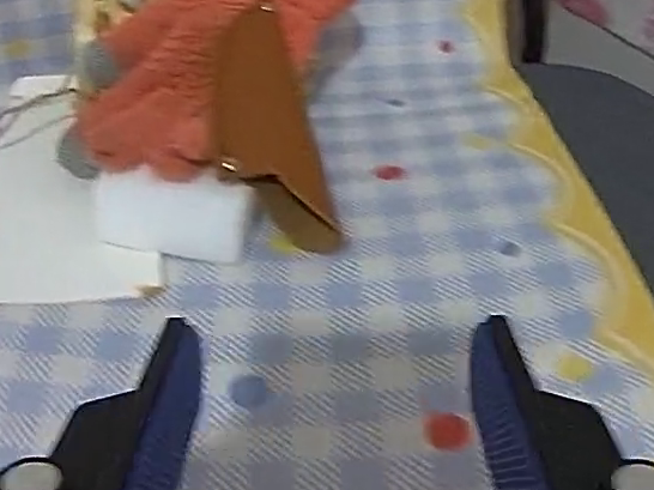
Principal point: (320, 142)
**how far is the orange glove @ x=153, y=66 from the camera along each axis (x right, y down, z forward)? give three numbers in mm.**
(-89, -45, 363)

